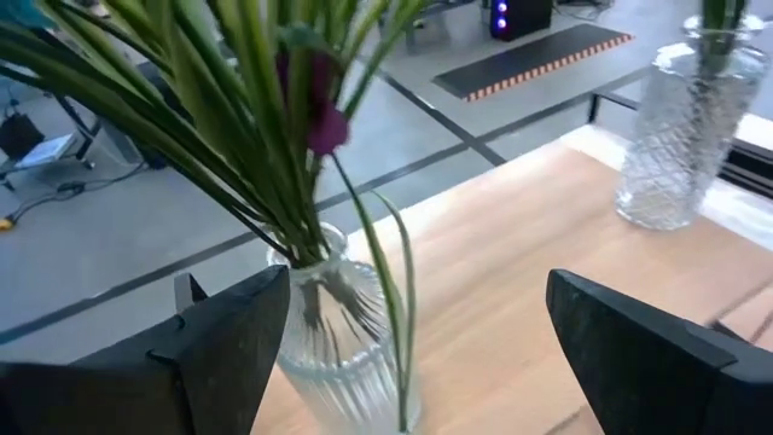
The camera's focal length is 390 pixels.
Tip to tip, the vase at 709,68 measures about 0.129 m.
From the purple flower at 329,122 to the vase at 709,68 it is 0.229 m.
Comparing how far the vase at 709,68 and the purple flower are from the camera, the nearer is the purple flower.
